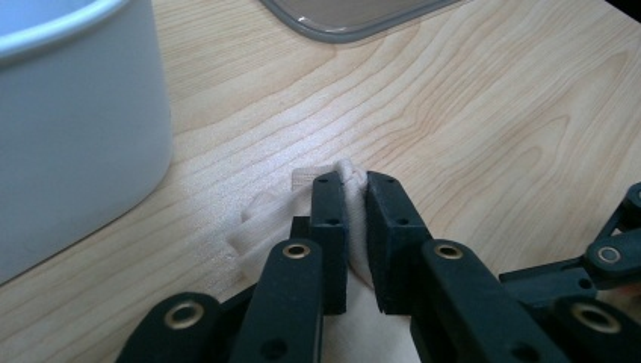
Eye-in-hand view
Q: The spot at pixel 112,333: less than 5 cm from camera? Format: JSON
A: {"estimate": false}
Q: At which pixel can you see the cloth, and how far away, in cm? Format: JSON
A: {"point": [265, 220], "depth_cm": 11}
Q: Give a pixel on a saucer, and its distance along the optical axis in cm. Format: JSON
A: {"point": null, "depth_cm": null}
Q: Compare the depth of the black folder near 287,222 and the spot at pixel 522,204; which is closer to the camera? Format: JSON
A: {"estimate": null}
